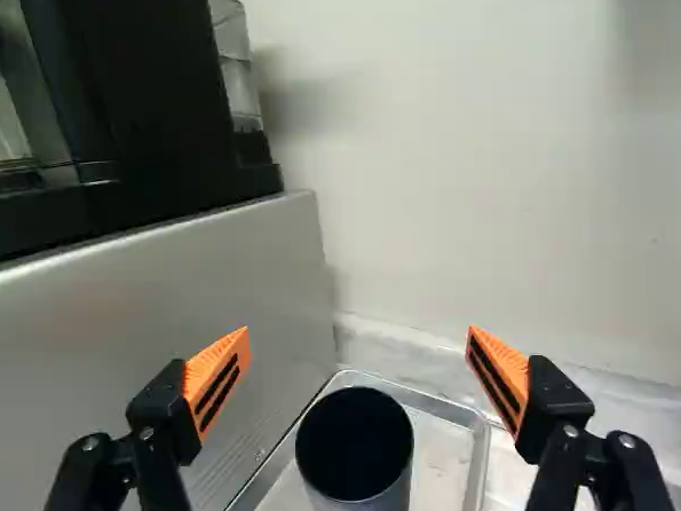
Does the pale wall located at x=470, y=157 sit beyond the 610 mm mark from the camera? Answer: Nope.
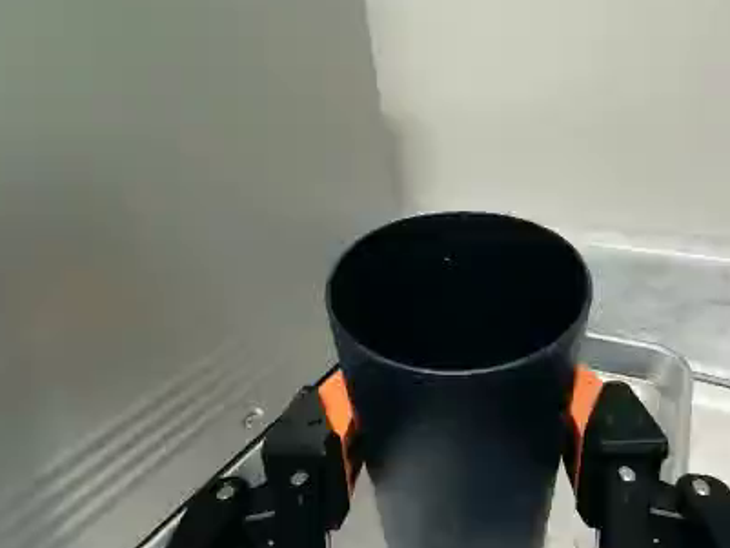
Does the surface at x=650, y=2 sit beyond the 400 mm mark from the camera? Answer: Nope.
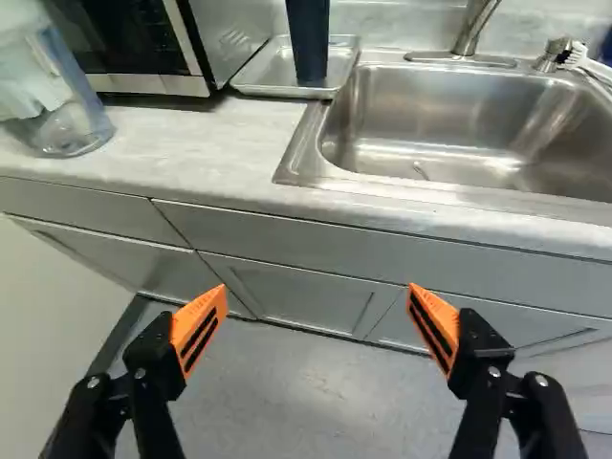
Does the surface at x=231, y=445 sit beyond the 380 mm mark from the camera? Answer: Yep.
